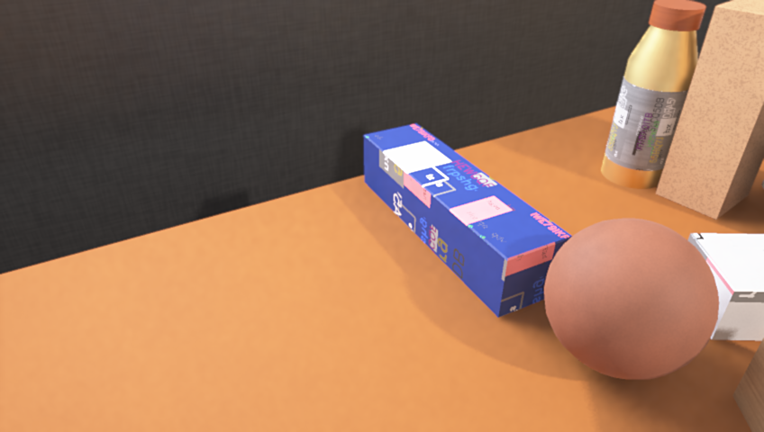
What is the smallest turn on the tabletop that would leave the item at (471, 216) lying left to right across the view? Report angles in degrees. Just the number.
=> 62
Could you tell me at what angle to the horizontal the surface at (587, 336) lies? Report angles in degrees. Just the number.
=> 90
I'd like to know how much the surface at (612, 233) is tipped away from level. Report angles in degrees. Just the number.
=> 23
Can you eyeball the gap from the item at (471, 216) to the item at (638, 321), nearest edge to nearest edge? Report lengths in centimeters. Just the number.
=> 0.8
